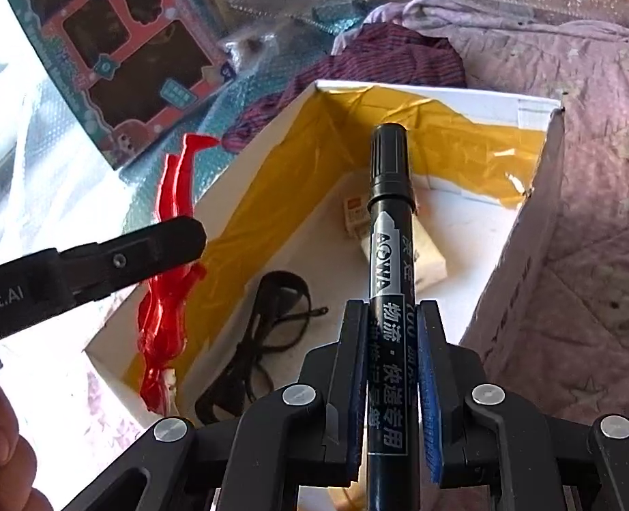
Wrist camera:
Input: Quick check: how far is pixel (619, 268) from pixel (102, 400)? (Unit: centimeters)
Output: About 49.9 centimeters.
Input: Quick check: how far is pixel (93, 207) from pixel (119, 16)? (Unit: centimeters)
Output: About 34.1 centimeters.
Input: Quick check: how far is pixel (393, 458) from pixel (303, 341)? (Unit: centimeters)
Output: About 25.3 centimeters.
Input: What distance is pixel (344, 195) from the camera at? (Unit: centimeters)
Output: About 42.6 centimeters.
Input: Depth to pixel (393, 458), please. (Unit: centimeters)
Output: About 9.8 centimeters.
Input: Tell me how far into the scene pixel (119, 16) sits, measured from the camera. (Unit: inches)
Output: About 24.2 inches.
